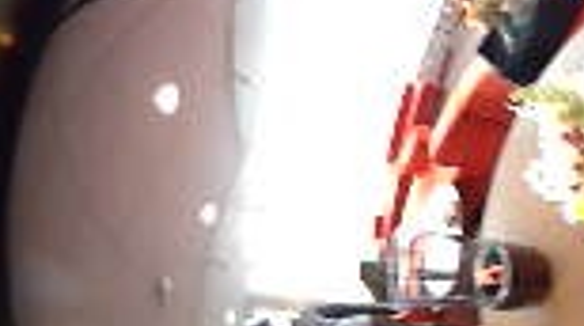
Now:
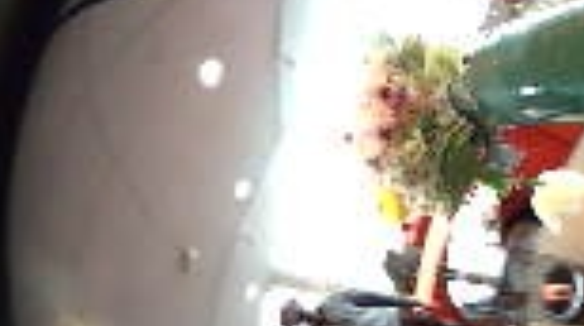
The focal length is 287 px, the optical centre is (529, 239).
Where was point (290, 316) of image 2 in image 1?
out of view
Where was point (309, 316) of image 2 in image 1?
out of view
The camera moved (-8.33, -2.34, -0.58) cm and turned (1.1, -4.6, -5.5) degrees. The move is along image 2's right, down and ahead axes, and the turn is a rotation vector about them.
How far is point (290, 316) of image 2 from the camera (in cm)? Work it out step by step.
Same point in image 1: out of view, so can't triangulate
Depth by eye ≈ 125.2 cm
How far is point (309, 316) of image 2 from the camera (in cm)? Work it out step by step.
Same point in image 1: out of view, so can't triangulate
Depth by eye ≈ 140.2 cm
